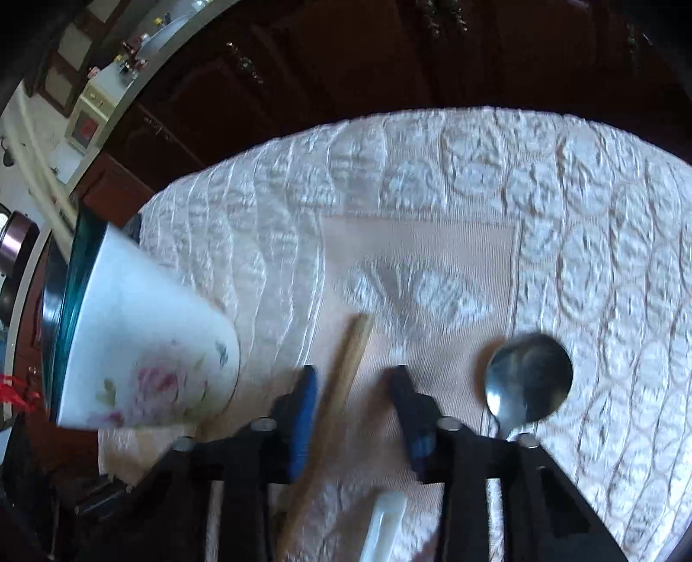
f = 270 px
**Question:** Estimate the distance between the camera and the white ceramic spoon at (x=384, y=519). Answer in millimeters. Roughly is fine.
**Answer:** 98 mm

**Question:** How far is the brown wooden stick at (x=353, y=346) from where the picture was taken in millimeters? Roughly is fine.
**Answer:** 129 mm

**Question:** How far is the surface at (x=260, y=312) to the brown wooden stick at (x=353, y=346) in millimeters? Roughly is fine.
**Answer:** 65 mm

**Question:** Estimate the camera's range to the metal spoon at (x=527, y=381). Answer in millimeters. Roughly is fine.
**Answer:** 95 mm

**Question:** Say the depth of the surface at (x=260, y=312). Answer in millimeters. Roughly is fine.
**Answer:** 158 mm

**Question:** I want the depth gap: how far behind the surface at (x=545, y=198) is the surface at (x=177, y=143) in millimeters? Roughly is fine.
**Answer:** 520 mm

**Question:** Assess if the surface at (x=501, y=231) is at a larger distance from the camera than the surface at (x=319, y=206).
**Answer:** No

